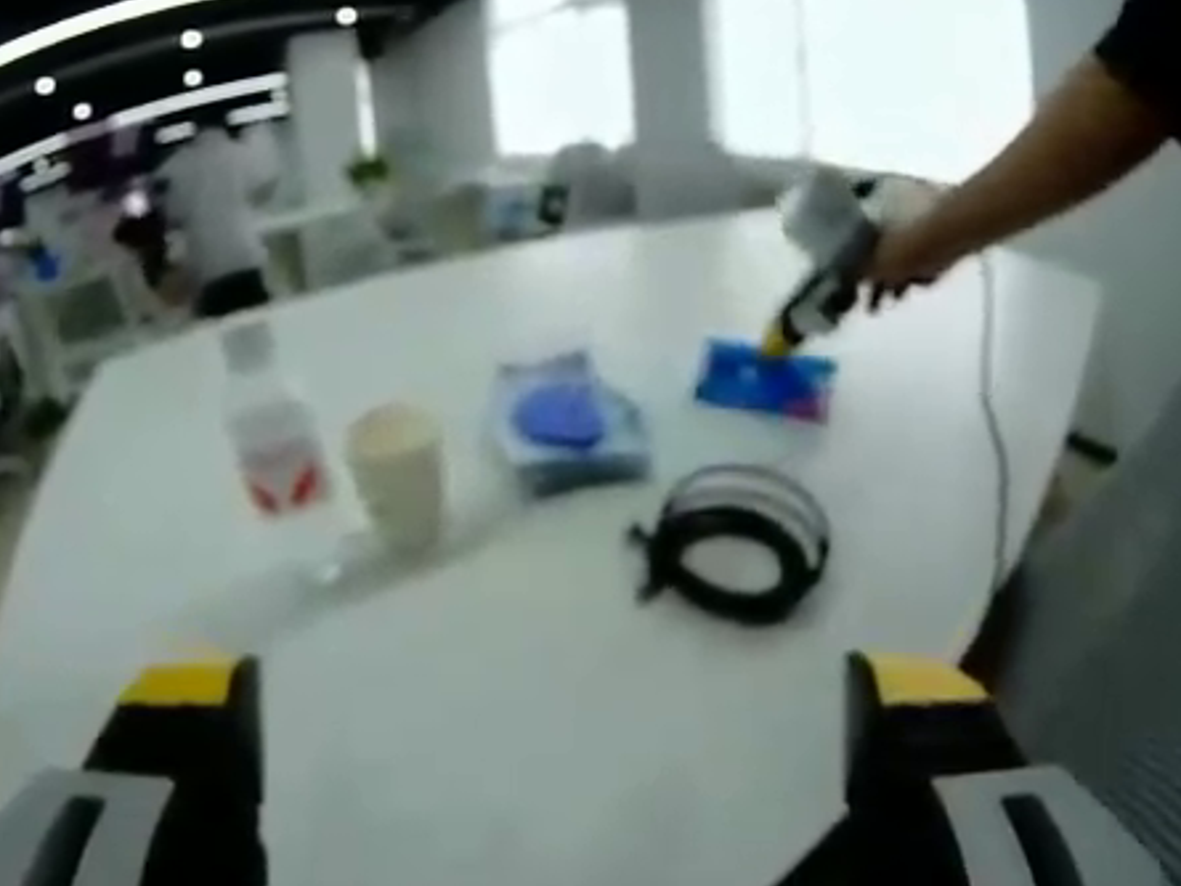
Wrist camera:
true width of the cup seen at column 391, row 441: 5.6 cm.
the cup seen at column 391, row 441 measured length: 10.2 cm.
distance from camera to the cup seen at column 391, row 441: 34.7 cm.
